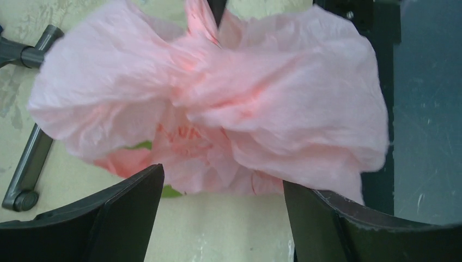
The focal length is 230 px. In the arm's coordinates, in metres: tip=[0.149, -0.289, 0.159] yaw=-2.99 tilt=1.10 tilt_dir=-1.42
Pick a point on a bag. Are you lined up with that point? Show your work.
Bag: at (247, 103)
Where the gripper would land if lowered straight down: (227, 182)
Gap right in the image ≈ 0.014 m
Gap up in the image ≈ 0.024 m
Image right, in the arm's axes = (cos(yaw), sin(yaw)) = (cos(-2.99), sin(-2.99)) = (-0.989, -0.151)
Image up, in the arm's axes = (-sin(yaw), cos(yaw)) = (0.151, -0.989)
Move = gap right × image right + gap up × image up = 0.014 × (-0.989, -0.151) + 0.024 × (0.151, -0.989) = (-0.010, -0.026) m
Target = tip + move = (0.149, -0.289) + (-0.010, -0.026) = (0.139, -0.315) m
Length of the move = √((-0.010)² + (-0.026)²) = 0.028 m
Lined up (within 0.02 m)? 0.028 ≥ 0.02, so no
